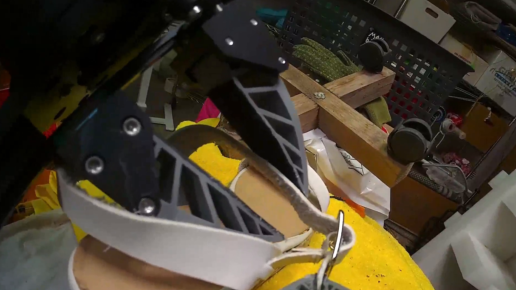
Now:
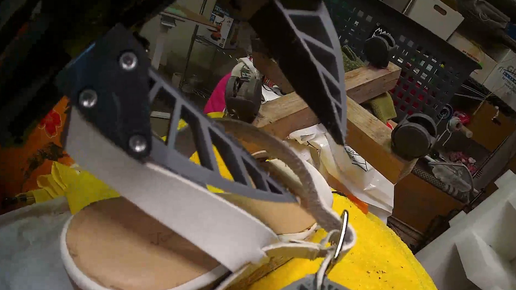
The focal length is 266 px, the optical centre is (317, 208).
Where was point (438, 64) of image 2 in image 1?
[431, 67]
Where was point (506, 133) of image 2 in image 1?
[498, 134]
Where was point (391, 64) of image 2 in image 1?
[385, 69]
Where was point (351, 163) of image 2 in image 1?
[348, 168]
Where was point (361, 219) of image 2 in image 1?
[359, 223]
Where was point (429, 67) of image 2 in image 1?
[422, 71]
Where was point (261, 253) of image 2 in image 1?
[267, 267]
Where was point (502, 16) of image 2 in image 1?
[494, 18]
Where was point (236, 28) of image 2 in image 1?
hidden
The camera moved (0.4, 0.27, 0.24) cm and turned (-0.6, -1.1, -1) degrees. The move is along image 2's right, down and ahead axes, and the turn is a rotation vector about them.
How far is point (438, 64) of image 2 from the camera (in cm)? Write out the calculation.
Same point in image 1: (431, 67)
Lens distortion: too large to triangulate
Depth ≈ 61.5 cm
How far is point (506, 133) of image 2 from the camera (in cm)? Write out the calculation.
Same point in image 1: (498, 134)
Lens distortion: too large to triangulate
Depth ≈ 187.6 cm
